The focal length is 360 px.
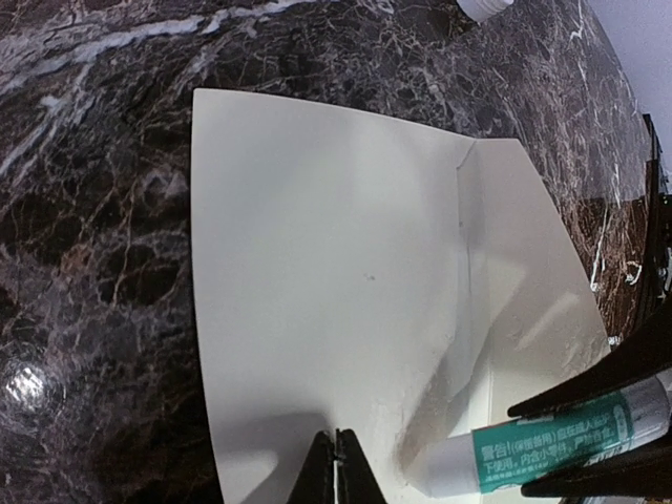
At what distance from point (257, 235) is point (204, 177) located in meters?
0.020

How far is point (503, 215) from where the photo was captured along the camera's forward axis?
4.92 inches

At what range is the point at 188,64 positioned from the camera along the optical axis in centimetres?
8.4

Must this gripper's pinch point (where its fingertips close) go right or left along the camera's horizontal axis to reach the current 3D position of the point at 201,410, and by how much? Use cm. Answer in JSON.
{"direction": "left", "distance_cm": 3.4}

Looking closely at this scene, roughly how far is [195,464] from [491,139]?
163 millimetres

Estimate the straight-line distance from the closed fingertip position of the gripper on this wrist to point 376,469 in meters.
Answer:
0.024

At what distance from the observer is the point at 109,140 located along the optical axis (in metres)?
0.074

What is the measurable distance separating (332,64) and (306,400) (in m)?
0.102

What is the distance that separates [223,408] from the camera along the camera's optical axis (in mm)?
83

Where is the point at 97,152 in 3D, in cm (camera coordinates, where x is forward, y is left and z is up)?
(7.3, 5.6, 2.4)

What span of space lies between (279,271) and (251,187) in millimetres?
23

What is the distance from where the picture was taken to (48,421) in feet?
0.205

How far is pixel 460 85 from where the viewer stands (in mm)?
135

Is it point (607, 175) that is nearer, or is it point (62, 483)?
point (62, 483)

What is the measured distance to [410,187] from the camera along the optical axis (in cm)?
11.6

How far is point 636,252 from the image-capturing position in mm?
256

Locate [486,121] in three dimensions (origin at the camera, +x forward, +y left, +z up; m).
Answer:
(0.142, -0.071, 0.059)

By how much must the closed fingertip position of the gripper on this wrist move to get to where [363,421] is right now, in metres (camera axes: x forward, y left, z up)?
(0.010, -0.009, 0.003)

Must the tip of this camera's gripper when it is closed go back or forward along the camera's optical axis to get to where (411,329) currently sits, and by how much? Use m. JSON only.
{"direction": "forward", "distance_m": 0.020}

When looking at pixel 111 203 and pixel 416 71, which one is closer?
pixel 111 203

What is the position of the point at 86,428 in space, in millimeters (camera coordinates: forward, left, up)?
(67, 58, -43)

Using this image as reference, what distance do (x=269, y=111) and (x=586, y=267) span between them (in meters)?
0.206

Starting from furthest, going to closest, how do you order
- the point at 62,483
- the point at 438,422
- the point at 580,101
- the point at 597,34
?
the point at 597,34 → the point at 580,101 → the point at 438,422 → the point at 62,483

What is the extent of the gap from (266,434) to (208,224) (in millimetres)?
57

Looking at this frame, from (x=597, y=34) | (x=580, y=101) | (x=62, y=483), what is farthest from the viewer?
(x=597, y=34)

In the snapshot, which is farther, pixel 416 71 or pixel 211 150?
pixel 416 71

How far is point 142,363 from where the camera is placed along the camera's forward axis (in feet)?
0.248
